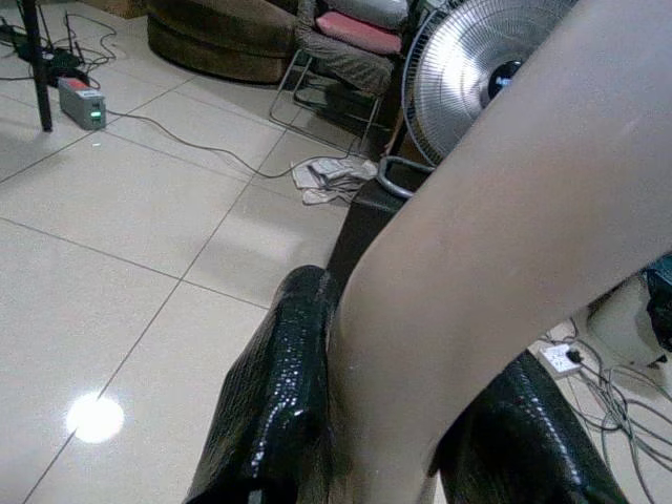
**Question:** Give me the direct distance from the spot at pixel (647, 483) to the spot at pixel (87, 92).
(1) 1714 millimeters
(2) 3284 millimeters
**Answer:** 1

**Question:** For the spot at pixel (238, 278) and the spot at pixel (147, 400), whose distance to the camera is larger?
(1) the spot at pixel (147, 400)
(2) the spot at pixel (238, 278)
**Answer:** 2

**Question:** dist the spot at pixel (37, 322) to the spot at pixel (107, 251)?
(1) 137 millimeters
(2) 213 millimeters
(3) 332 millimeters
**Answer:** 2

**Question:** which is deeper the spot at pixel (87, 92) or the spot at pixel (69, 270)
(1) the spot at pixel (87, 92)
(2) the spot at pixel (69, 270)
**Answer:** 1

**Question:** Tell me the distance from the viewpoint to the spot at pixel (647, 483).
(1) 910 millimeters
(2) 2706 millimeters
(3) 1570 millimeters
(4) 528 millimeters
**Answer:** 1

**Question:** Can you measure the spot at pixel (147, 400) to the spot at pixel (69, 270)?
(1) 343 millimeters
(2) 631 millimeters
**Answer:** 1

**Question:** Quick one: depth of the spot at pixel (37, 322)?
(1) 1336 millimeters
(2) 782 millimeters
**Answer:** 2

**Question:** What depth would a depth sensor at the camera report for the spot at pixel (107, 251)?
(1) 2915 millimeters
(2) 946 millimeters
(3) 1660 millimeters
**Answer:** 2

